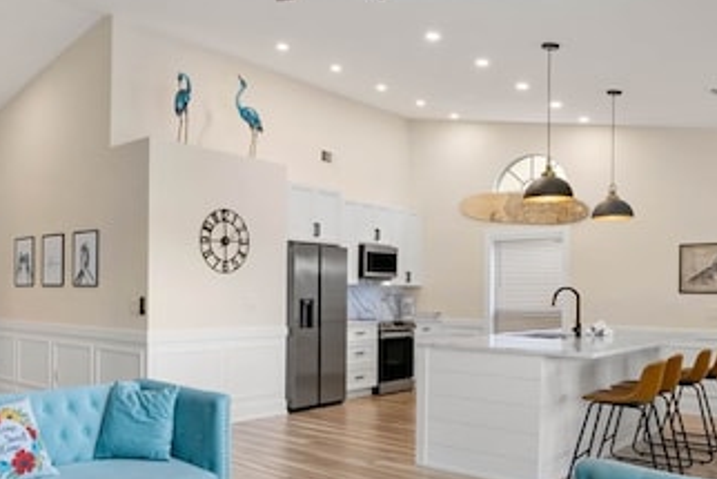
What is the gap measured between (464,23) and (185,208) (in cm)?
278

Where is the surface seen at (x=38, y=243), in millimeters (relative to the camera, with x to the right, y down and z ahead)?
(-3480, 38, 7255)

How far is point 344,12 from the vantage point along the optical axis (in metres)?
5.62

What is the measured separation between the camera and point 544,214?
21.7 ft

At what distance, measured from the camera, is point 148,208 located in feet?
19.7

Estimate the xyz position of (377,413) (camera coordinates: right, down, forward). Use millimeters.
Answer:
(176, 1858, 7529)

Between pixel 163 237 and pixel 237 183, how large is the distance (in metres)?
1.07

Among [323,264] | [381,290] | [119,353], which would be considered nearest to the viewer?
[119,353]

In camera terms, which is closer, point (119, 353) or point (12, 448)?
point (12, 448)

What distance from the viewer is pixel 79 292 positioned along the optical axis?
6.66 m

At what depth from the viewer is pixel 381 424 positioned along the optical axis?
6.90 meters

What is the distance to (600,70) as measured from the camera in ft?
20.7

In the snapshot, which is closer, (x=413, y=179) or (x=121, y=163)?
(x=121, y=163)

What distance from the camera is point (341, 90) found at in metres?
8.48

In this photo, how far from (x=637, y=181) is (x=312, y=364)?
4.15 metres

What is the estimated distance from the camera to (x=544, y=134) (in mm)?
9235

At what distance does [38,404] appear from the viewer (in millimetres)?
3092

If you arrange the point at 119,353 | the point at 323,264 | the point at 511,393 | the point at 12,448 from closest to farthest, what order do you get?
the point at 12,448 < the point at 511,393 < the point at 119,353 < the point at 323,264

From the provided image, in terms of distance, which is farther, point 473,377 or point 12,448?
point 473,377

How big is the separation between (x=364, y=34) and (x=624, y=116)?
10.6 ft

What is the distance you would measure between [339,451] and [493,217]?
2.64 m

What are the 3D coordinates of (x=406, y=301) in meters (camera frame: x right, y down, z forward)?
(0.62, 0.89, 10.10)

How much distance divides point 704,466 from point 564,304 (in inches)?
138
